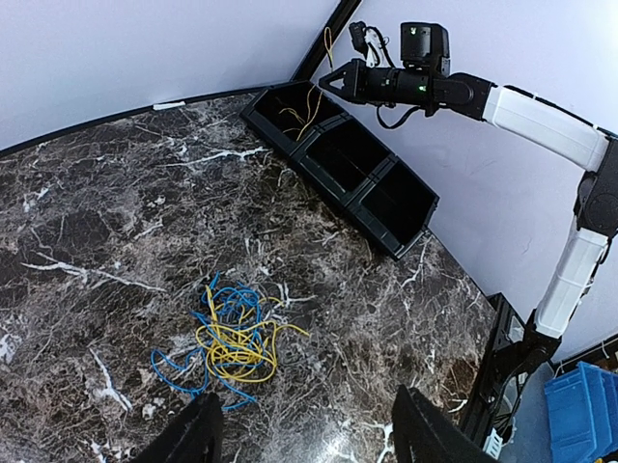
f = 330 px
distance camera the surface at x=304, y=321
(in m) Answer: The surface at x=304, y=321 sits about 0.406 meters away.
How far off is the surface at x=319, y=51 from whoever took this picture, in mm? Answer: The depth is 714 millimeters.
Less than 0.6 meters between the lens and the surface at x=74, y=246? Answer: yes
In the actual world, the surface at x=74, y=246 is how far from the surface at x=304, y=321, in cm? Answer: Around 29.1 centimeters, point to point.
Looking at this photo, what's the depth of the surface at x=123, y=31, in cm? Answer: Around 35.3 centimeters.
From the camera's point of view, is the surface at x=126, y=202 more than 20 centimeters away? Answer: yes
